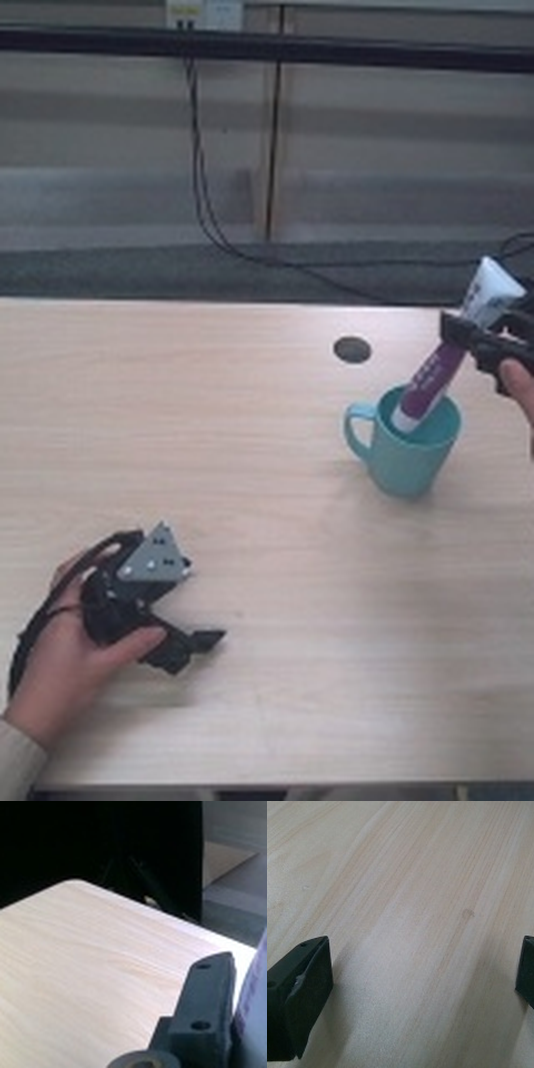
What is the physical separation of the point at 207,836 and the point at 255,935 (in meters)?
0.458

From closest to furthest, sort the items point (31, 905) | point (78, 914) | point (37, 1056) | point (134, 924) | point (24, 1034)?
point (37, 1056) → point (24, 1034) → point (134, 924) → point (78, 914) → point (31, 905)

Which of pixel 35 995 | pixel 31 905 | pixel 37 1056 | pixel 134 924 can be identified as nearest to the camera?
pixel 37 1056

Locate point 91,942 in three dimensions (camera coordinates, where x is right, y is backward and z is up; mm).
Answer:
(-48, -613, -10)

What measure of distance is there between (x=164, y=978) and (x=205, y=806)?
4.724 feet

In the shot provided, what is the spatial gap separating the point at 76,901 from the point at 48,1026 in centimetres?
26.2

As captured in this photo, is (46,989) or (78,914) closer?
(46,989)

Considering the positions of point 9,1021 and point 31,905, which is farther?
point 31,905

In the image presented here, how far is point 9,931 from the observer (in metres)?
0.671

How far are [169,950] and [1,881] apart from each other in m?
0.866

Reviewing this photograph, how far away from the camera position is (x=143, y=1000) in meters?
0.496

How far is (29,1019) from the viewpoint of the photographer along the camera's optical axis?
50.7 cm

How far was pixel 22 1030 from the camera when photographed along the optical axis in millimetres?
496

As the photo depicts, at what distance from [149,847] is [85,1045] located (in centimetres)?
118.5

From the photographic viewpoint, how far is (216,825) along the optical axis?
1.835m

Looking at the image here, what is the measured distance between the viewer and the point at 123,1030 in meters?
0.464

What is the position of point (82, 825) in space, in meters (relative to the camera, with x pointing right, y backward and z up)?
(-0.134, -1.448, 0.312)

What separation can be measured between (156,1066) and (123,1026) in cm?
40.3

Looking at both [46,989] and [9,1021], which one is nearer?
[9,1021]

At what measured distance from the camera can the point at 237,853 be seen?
2215 mm

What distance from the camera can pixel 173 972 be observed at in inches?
20.71

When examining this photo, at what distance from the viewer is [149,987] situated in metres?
0.512

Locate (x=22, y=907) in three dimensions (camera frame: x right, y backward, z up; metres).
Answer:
(-0.150, -0.726, 0.037)
